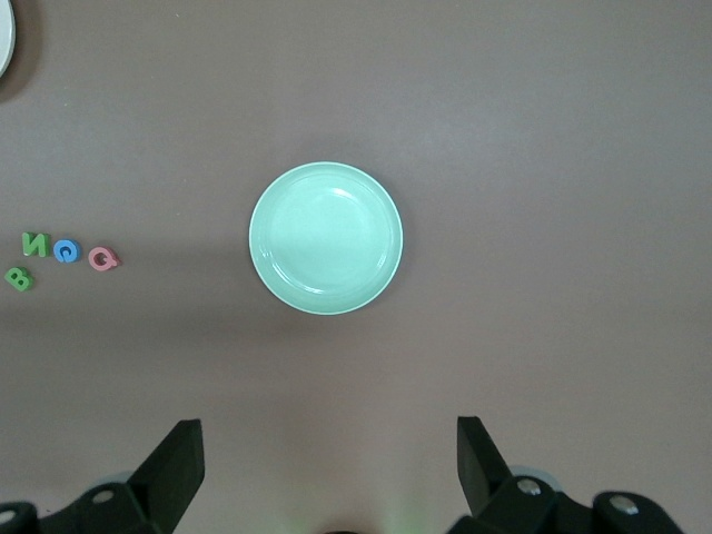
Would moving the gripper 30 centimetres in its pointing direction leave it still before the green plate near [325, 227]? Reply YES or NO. YES
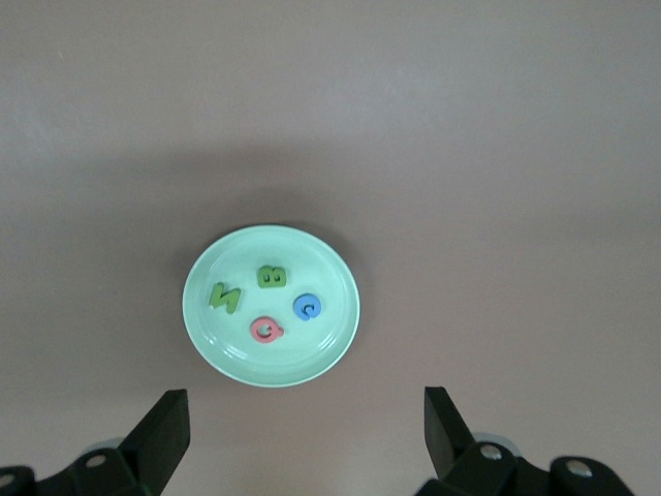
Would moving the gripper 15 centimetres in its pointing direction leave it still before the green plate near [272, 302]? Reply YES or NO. YES
